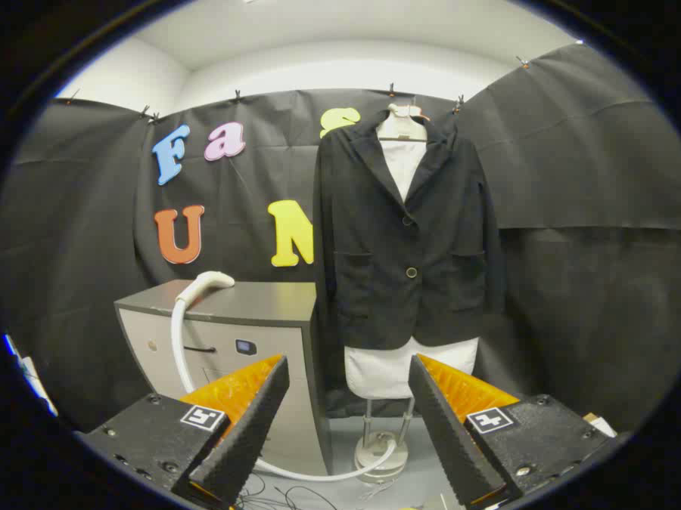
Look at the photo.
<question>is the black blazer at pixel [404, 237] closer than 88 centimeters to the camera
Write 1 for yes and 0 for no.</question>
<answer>1</answer>
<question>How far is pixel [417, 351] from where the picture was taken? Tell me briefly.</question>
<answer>Around 49.1 centimeters.</answer>
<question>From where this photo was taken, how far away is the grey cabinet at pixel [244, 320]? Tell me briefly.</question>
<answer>Depth: 42.2 centimeters.</answer>
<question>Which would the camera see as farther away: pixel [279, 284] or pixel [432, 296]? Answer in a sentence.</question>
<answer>Pixel [279, 284] is further.</answer>
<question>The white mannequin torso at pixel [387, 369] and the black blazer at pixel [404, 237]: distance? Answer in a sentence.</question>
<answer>The distance is about 34.1 centimeters.</answer>
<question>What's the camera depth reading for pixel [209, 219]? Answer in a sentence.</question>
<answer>That's 97.0 centimeters.</answer>
